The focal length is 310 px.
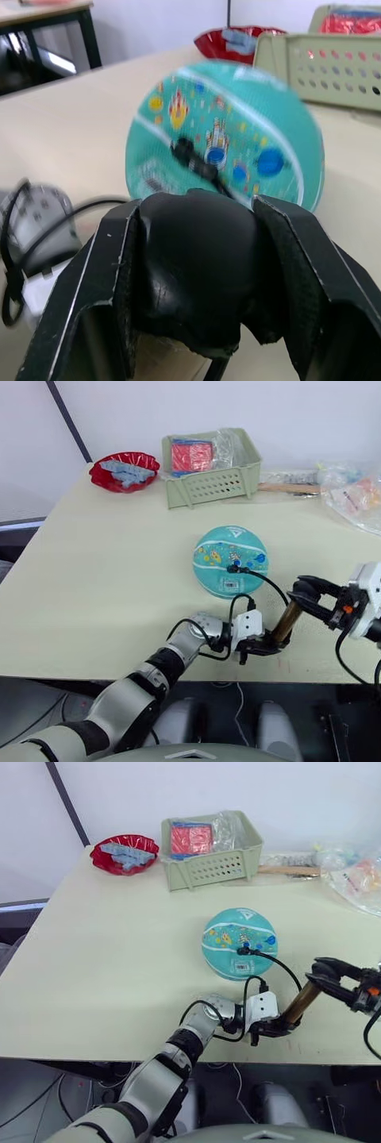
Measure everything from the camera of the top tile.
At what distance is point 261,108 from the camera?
218mm

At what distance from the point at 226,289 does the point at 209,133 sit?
0.193 m

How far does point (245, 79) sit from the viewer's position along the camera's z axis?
231 millimetres

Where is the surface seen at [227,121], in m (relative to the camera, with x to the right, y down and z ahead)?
(0.027, -0.052, 0.234)

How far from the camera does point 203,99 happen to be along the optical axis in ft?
0.808

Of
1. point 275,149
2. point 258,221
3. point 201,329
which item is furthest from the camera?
point 275,149

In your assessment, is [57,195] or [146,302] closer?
[146,302]

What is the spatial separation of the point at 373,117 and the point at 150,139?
386 mm

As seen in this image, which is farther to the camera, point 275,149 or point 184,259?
point 275,149

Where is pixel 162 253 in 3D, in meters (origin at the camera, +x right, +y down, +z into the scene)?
(-0.006, 0.014, 0.070)

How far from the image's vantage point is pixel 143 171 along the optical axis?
0.269 m

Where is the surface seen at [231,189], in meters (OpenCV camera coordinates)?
(0.032, -0.001, 0.241)

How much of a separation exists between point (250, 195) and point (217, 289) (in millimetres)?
169

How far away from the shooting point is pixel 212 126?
0.245 meters

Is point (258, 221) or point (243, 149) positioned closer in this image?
point (258, 221)

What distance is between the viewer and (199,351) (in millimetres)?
65

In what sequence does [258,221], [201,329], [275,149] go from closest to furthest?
[201,329]
[258,221]
[275,149]

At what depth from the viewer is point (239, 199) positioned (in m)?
0.237

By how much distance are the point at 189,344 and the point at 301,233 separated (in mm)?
33

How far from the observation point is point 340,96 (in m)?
0.489

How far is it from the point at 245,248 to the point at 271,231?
10mm

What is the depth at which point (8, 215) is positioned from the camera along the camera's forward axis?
9.15 inches

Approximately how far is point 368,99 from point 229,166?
0.345 meters
